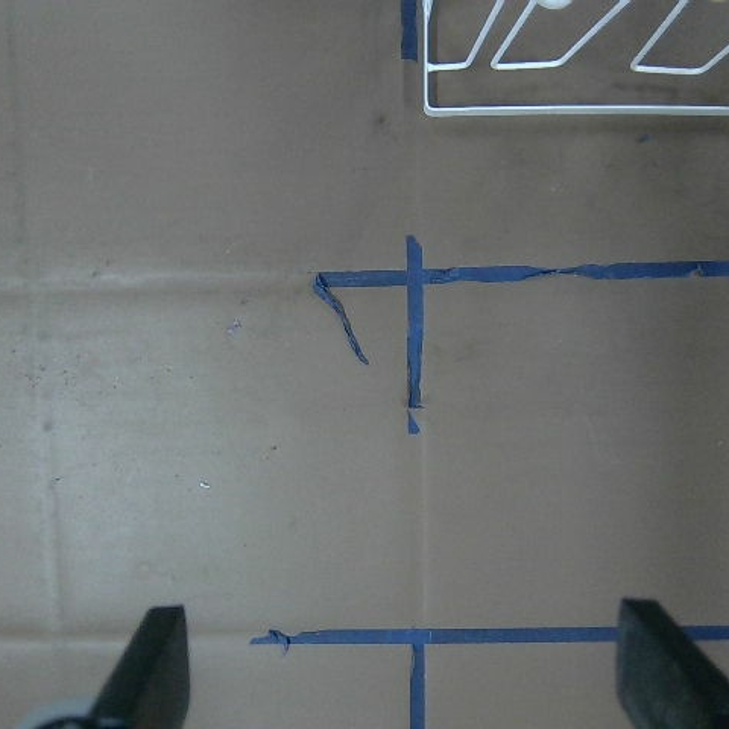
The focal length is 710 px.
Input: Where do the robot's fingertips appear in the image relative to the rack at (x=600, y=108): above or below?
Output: below
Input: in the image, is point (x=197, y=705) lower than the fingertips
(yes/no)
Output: yes
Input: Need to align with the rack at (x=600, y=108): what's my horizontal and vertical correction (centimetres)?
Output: right: 14.6cm and up: 18.5cm
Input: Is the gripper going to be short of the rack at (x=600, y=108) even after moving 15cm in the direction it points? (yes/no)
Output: yes
